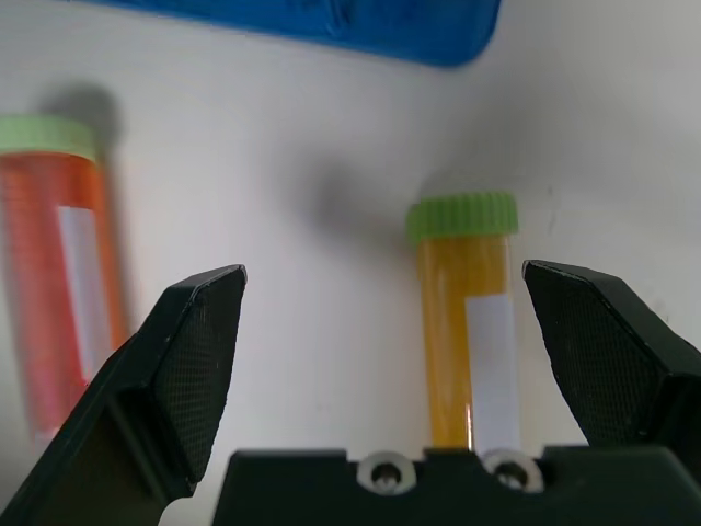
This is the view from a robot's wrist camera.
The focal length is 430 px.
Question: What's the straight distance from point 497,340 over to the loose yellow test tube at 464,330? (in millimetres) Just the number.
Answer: 11

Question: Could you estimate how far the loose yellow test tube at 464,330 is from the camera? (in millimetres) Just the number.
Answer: 134

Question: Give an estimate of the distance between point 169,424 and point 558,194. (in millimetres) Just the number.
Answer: 136

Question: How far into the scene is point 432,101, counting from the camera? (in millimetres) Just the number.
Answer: 150

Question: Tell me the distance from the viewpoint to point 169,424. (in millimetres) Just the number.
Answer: 64

